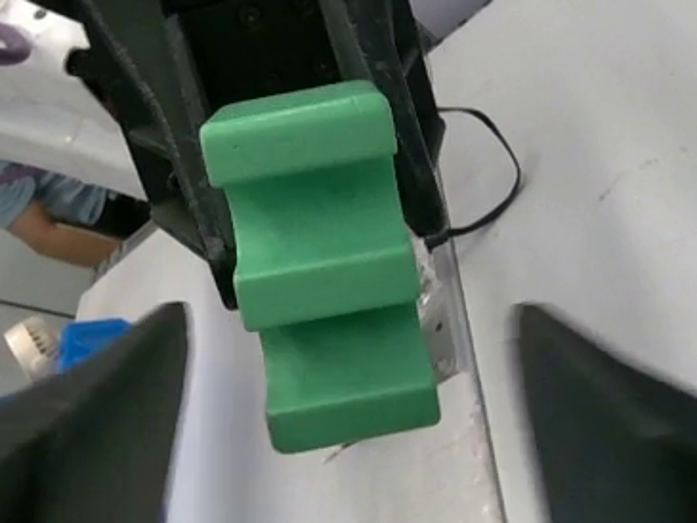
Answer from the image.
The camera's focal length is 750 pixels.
How far away does the spot at pixel x=470, y=168 sit from the point where this was shot? Use mm. Roughly is fine. Number only. 571
How far away does the spot at pixel x=533, y=371 sit from the point where this was shot? Use mm. Roughly is fine. Number only. 129
How far away does the spot at pixel x=675, y=506 sit from the point where this was shot? Use mm. Roughly is fine. Number only. 73
How far away does the spot at pixel x=132, y=443 sit from the point where this was shot? Use mm. Roughly is fine. Number only. 105
